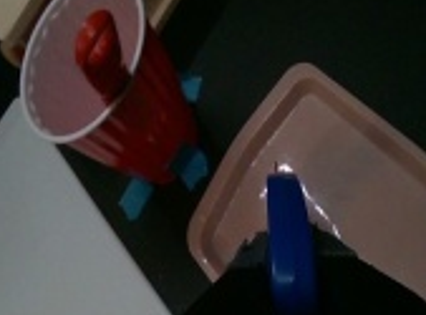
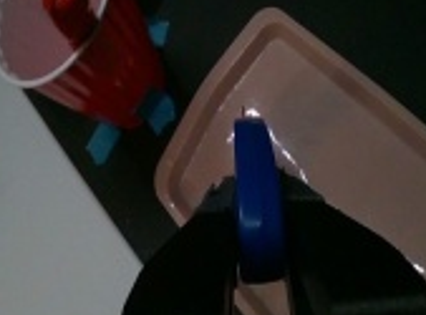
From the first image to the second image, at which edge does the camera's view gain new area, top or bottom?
bottom
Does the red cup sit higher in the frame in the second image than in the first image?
yes
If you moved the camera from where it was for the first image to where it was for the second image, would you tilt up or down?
down
